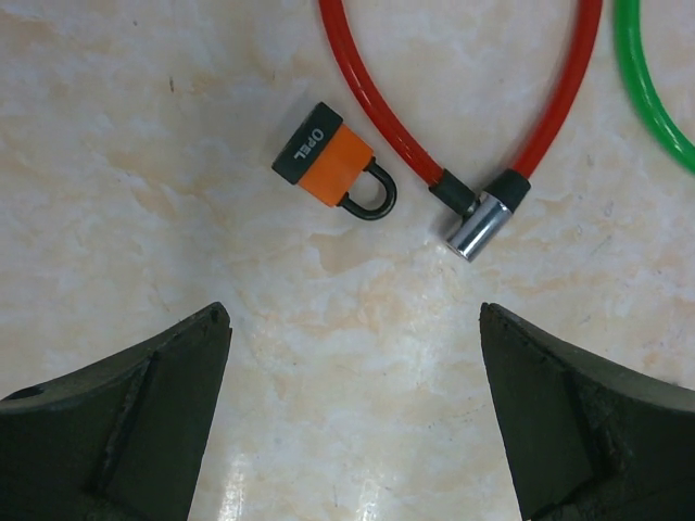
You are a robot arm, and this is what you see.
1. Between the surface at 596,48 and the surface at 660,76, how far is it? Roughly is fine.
About 5 cm, straight-line.
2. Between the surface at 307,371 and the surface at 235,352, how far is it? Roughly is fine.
About 5 cm, straight-line.
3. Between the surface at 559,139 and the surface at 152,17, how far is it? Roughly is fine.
About 25 cm, straight-line.
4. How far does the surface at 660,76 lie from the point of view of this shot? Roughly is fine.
Somewhere near 27 cm.
